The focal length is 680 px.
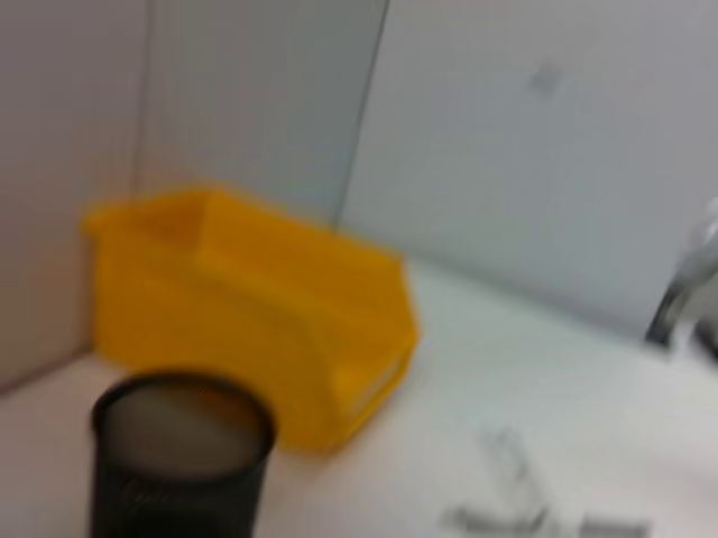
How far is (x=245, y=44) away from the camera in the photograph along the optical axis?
0.581m

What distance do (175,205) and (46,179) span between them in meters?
0.128

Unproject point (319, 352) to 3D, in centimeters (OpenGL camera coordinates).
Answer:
(-2.0, -5.0, -42.4)

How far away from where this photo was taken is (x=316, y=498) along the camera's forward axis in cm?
45.1

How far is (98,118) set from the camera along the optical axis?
453mm

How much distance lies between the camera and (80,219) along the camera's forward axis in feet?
1.543

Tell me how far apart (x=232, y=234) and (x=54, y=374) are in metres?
0.179

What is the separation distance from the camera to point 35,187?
42.5 cm

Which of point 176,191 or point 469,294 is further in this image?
point 469,294

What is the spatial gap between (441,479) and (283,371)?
15.3cm

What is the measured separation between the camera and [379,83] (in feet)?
2.703

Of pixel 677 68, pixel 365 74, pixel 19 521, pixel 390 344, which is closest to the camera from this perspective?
pixel 19 521

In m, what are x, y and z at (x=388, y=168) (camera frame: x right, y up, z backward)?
(0.046, 0.129, -0.848)

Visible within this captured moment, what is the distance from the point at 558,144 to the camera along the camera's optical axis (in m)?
0.769

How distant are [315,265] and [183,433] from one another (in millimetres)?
245

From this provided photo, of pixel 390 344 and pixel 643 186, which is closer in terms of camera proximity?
pixel 390 344

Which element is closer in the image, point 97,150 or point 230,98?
point 97,150

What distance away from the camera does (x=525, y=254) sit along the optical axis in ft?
2.658

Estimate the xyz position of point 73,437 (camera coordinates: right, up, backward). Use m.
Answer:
(-0.181, -0.108, -0.449)

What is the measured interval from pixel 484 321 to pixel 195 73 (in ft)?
1.467

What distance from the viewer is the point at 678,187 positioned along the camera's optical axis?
0.733 m

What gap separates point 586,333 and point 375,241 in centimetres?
27.7

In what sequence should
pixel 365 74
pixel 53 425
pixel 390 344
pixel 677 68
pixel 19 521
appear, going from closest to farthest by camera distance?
pixel 19 521, pixel 53 425, pixel 390 344, pixel 677 68, pixel 365 74
